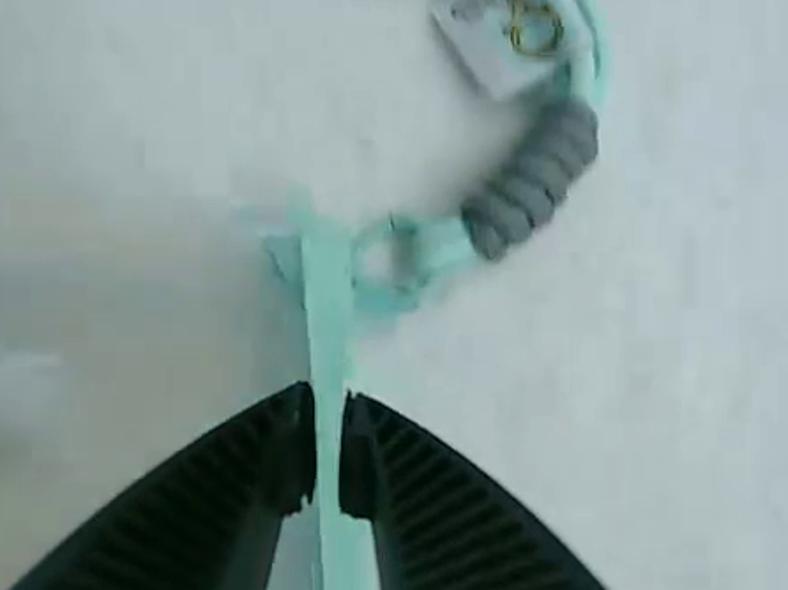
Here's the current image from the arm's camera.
To sit in the horizontal centre of the image, should the grey coil move right or left? Answer: left
For grasp planning: is the width of the grey coil less than 3.4 centimeters? Yes or no? Answer: yes
Quick one: in the image, is the white tag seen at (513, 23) down or up from the grey coil? Answer: up
If we moved the white tag instead of the camera, which way sideways would it need to go to be horizontally centred in the photo? Answer: left
